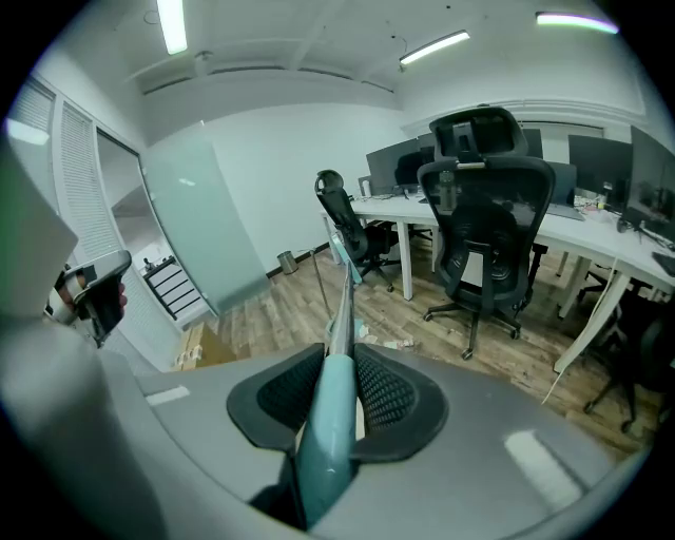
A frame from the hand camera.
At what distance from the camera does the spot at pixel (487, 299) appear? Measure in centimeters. 54.4
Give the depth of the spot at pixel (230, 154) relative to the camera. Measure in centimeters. 167.7
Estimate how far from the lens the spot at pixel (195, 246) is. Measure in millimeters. 1622
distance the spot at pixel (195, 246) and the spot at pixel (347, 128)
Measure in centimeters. 319.4
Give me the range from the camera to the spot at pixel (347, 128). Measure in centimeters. 245.0
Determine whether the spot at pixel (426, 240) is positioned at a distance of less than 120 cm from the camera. no
